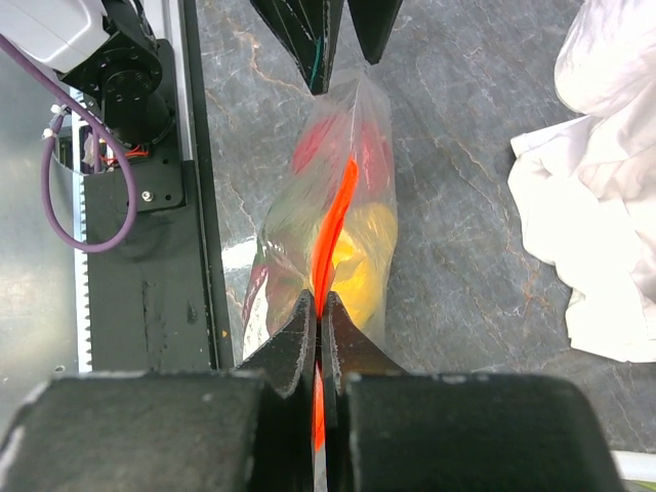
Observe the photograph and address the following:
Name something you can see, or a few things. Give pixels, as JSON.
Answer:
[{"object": "zipper", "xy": [334, 217]}]

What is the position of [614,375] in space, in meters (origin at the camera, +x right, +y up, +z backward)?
(0.277, -0.124, -0.380)

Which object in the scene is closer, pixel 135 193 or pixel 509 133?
pixel 135 193

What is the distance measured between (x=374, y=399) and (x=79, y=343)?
436 millimetres

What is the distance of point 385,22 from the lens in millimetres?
294

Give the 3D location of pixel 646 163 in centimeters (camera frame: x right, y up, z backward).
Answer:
(33.0, 8.6, -40.8)

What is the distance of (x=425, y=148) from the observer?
428 mm

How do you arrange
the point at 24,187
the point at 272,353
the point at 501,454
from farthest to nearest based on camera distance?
the point at 24,187
the point at 272,353
the point at 501,454

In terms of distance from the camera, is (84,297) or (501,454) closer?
(501,454)

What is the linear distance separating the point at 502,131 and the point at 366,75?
0.161 metres

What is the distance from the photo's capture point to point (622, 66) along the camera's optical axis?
0.240m

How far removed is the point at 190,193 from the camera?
1.369 ft

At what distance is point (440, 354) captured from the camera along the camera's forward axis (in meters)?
0.385

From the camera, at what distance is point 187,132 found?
1.421ft

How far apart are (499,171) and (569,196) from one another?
0.071 meters

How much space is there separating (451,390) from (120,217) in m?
0.436

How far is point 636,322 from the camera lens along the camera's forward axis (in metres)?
0.361

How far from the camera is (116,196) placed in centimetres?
41.0
